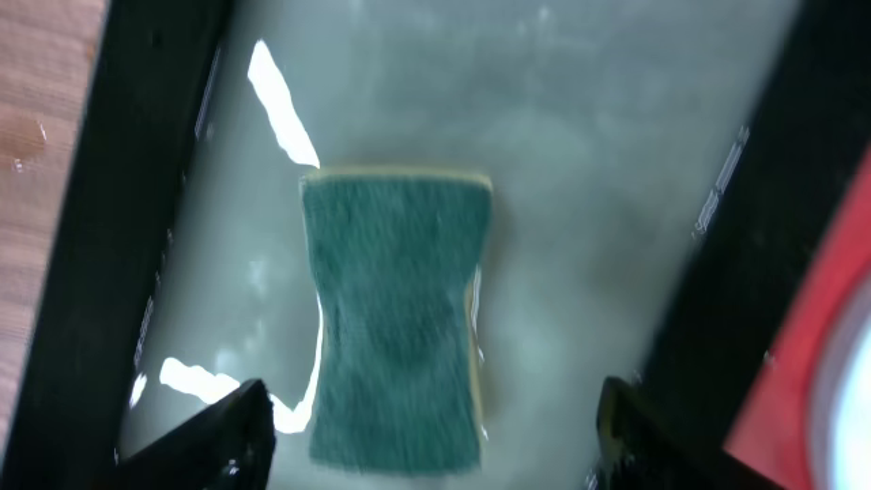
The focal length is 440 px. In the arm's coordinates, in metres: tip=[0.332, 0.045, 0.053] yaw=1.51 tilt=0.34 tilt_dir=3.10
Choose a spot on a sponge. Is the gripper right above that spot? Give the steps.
Sponge: pixel (398, 223)
Going straight down, the gripper lands at: (433, 348)
Gap right in the image ≈ -0.010 m
Gap up in the image ≈ 0.036 m
Image right, in the arm's axes = (cos(yaw), sin(yaw)) = (cos(1.51), sin(1.51)) = (0.061, 0.998)
Image up, in the arm's axes = (-sin(yaw), cos(yaw)) = (-0.998, 0.061)
Move = gap right × image right + gap up × image up = -0.010 × (0.061, 0.998) + 0.036 × (-0.998, 0.061) = (-0.037, -0.008) m
New position = tip + move = (0.332, 0.045) + (-0.037, -0.008) = (0.295, 0.037) m
Distance to move = √((-0.037)² + (-0.008)²) = 0.038 m
Lined up (within 0.02 m)? 0.038 ≥ 0.02, so no
